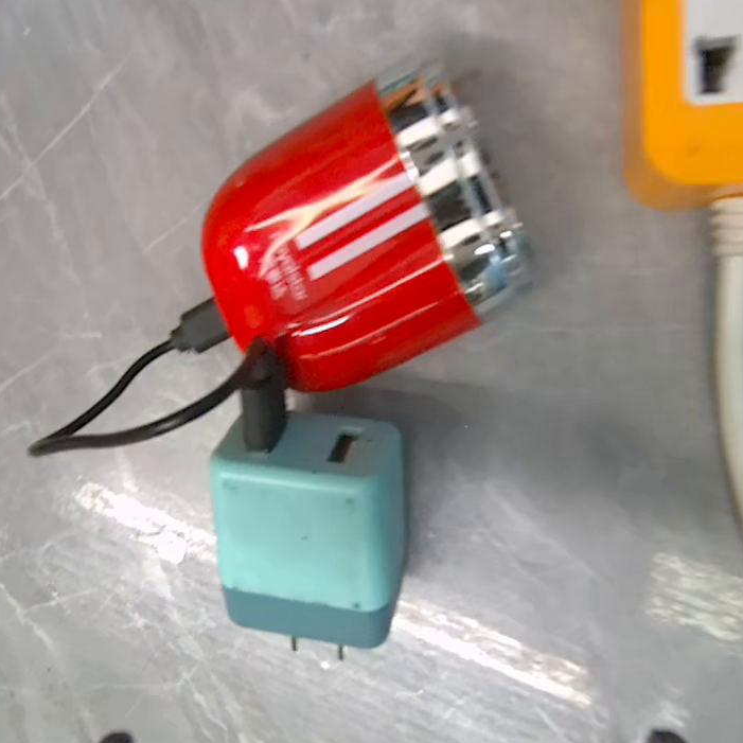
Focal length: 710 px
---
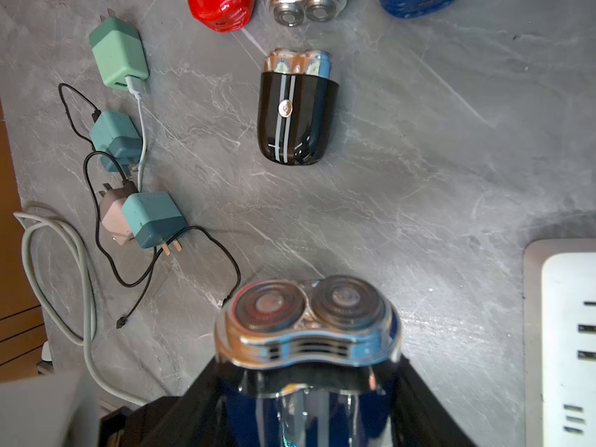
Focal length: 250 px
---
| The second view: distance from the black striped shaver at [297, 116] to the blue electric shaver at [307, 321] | 131 mm |
